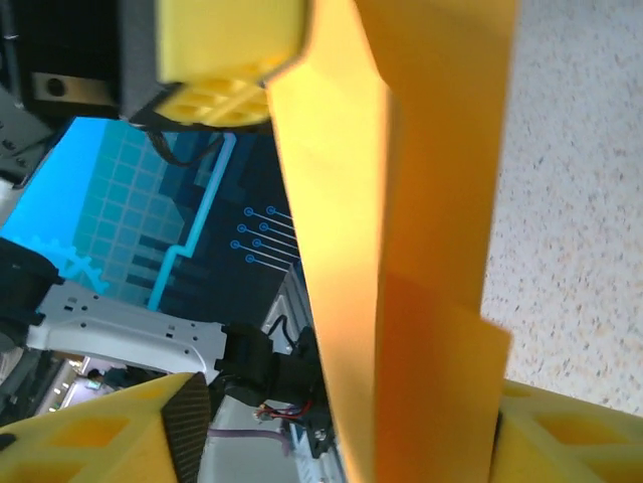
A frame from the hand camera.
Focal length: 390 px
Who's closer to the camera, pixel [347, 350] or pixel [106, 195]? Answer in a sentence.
Of pixel [347, 350] and pixel [106, 195], the lower depth value goes to pixel [347, 350].
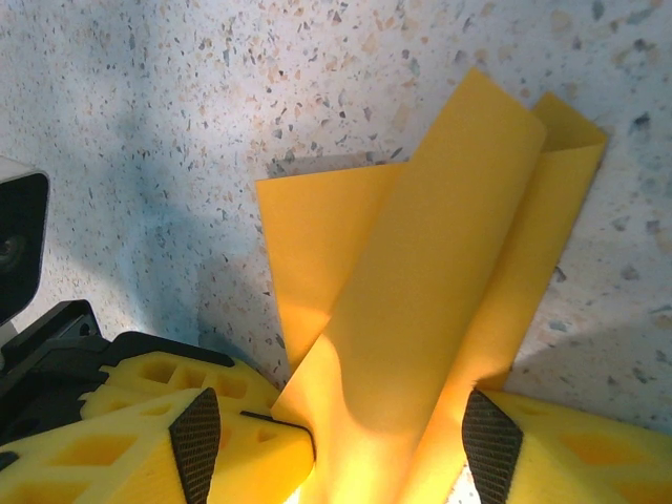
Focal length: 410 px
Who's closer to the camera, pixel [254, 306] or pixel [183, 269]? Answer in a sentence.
Of pixel [254, 306] and pixel [183, 269], the lower depth value goes to pixel [254, 306].
